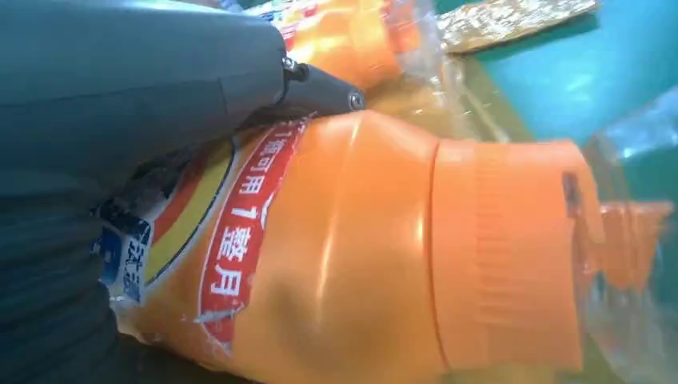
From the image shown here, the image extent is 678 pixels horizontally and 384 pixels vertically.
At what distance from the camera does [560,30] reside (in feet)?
0.921

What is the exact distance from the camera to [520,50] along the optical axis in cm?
27.8

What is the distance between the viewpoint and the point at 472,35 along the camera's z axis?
322mm

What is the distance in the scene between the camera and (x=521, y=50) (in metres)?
0.277
